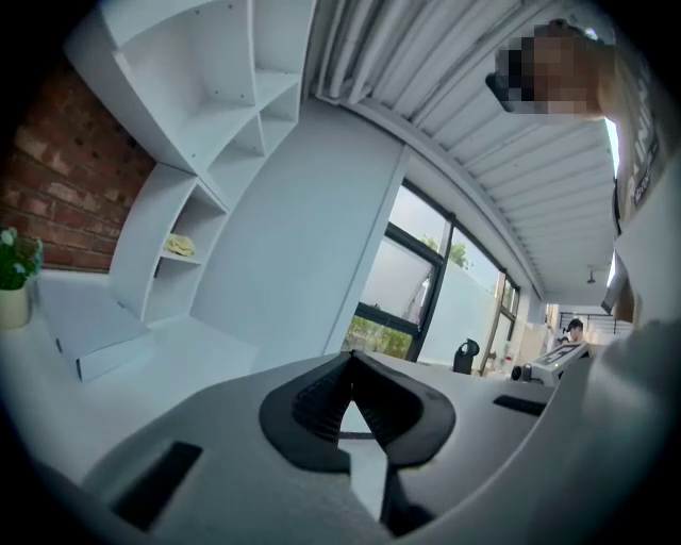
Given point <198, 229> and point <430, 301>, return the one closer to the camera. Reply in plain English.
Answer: Closer: point <198, 229>
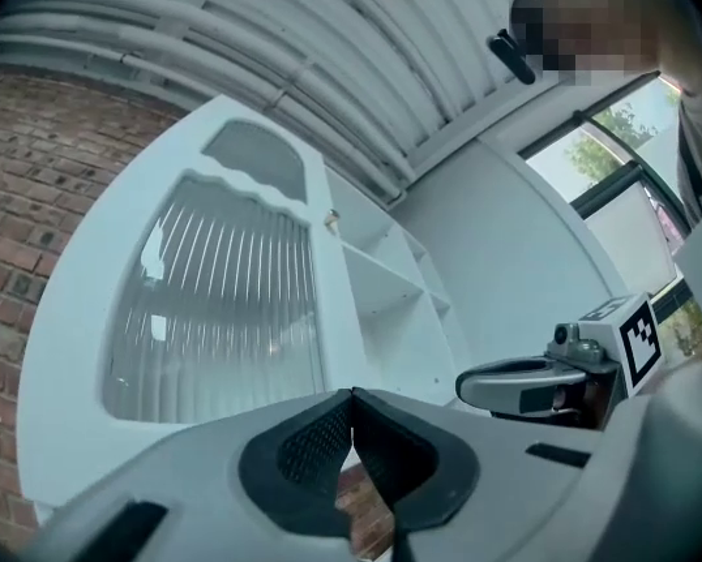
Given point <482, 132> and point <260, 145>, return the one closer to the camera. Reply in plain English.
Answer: Closer: point <260, 145>
